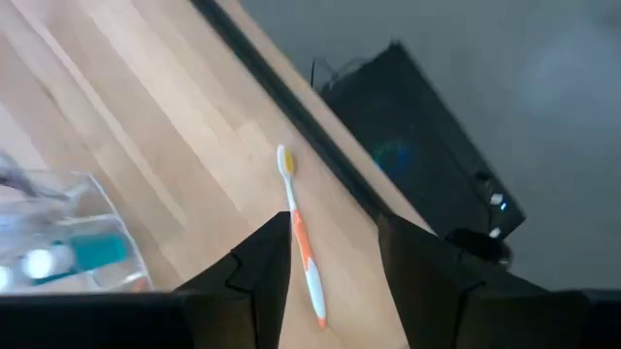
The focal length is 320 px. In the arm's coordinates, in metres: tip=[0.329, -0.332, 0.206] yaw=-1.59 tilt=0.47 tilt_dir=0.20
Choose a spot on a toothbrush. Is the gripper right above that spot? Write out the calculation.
Toothbrush: pixel (283, 155)
Spot straight below the gripper: (342, 210)
Offset right in the picture ≈ -0.060 m
Offset up in the picture ≈ 0.056 m
Picture right, in the arm's axes = (cos(yaw), sin(yaw)) = (cos(-1.59), sin(-1.59)) = (-0.019, -1.000)
Picture up, in the arm's axes = (-sin(yaw), cos(yaw)) = (1.000, -0.019)
Move = offset right × picture right + offset up × picture up = -0.060 × (-0.019, -1.000) + 0.056 × (1.000, -0.019) = (0.057, 0.059) m
Goal = tip + move = (0.329, -0.332) + (0.057, 0.059) = (0.386, -0.273) m
Distance to move = √(0.057² + 0.059²) = 0.082 m
Lined up (within 0.02 m)? 0.082 ≥ 0.02, so no
